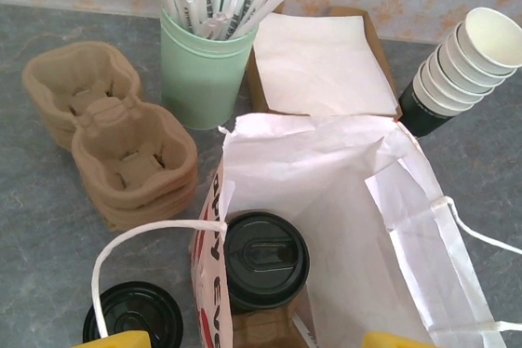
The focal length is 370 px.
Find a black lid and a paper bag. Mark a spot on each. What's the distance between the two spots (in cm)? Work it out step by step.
Black lid: at (266, 254), depth ~ 32.2 cm
Paper bag: at (351, 180), depth ~ 28.6 cm
Gap across the image ~ 9.0 cm
Depth gap = 32.2 - 28.6 = 3.6 cm
Straight-line distance = sqrt(gap across the image**2 + depth gap**2) = sqrt(9.0**2 + 3.6**2) = 9.7 cm
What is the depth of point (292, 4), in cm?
60.5
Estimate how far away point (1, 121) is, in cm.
44.5
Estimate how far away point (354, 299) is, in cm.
31.7
